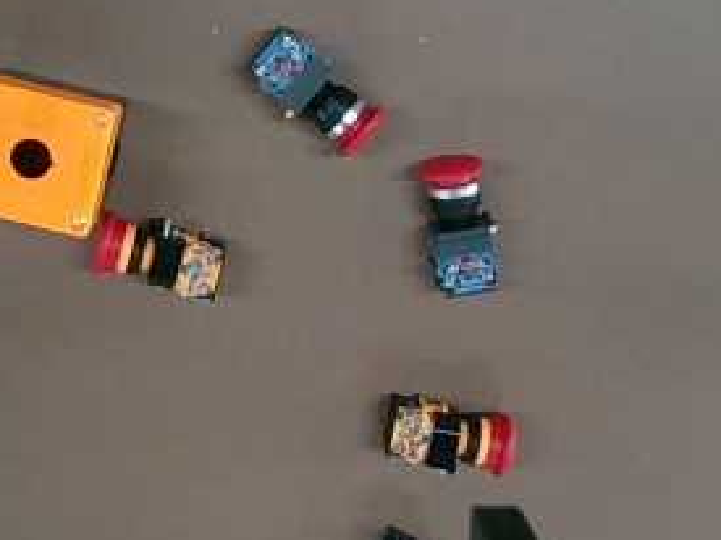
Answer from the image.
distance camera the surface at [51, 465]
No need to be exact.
It's about 63 cm away.
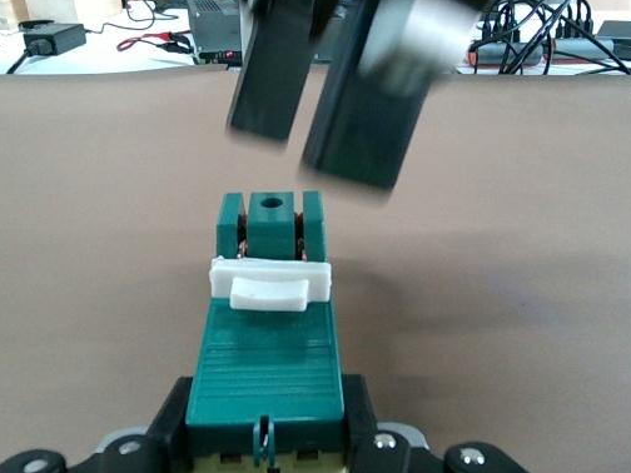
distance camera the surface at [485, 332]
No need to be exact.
It's about 20 cm away.
